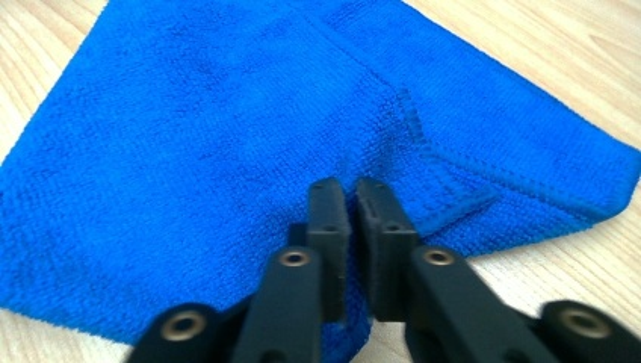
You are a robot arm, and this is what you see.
Please estimate how far the blue cloth seen at column 189, row 152 lies from the point at column 348, row 158. Reply in plain English.
Looks like 0.053 m.
How long would a straight line from the point at column 95, row 268 to the point at column 561, row 168 be? Reply in plain English.
Estimated: 0.147 m.
What is the depth value of the point at column 427, row 262? Reply in plain English.
It's about 0.066 m away.
The point at column 79, row 67 is how far from the camera? Reply in plain English.
It's roughly 0.132 m from the lens.
